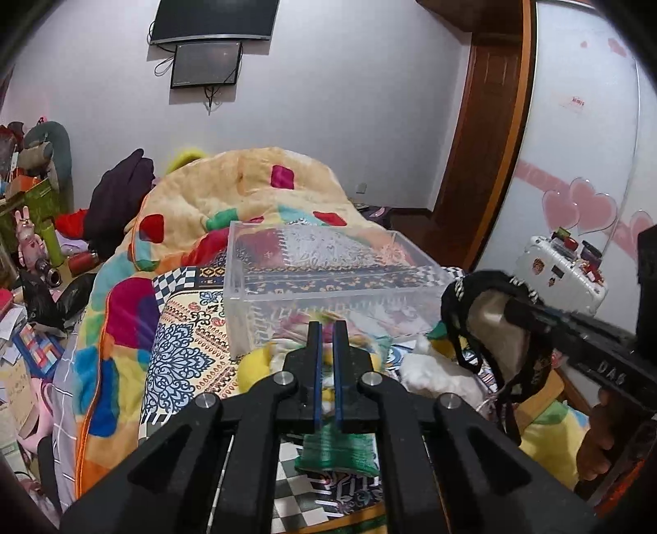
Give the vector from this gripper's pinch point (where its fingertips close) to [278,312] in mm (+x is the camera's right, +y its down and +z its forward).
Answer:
(-41, 3, 69)

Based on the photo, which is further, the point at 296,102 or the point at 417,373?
the point at 296,102

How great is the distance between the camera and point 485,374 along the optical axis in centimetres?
23.4

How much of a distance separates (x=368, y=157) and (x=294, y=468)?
1.934 meters

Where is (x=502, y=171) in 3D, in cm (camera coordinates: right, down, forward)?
(88.6, -48.1, 100.6)

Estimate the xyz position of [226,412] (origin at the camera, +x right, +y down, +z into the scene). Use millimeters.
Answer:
(-32, 45, 63)

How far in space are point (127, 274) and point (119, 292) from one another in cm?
9.7

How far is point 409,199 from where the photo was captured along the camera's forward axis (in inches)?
86.73

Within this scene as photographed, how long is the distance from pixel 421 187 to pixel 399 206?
0.290m

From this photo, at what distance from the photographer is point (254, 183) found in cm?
73.7

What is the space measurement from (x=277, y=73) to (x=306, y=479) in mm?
1690

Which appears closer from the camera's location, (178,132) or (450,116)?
(178,132)

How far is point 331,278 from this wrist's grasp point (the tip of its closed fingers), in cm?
23.9

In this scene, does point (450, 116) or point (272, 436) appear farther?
point (450, 116)

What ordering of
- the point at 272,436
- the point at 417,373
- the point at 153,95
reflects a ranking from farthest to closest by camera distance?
the point at 153,95, the point at 417,373, the point at 272,436

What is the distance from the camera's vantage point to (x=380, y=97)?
151.1cm

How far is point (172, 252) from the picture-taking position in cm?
56.4

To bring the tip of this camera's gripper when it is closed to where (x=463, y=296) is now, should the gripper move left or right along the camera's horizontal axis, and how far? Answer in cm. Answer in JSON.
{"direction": "right", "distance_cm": 9.9}

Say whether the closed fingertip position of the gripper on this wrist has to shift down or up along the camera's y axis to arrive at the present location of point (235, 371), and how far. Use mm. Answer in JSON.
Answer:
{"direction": "down", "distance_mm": 61}

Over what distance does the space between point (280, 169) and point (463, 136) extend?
181.7cm

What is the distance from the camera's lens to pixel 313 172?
34.38 inches

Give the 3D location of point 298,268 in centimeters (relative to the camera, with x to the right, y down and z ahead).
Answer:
(-4.7, 0.4, 38.2)

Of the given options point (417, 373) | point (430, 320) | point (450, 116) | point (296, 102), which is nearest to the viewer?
point (417, 373)

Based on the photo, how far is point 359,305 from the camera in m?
0.224

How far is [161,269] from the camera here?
1.471ft

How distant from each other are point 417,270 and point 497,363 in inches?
7.68

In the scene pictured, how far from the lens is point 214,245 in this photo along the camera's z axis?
18.88 inches
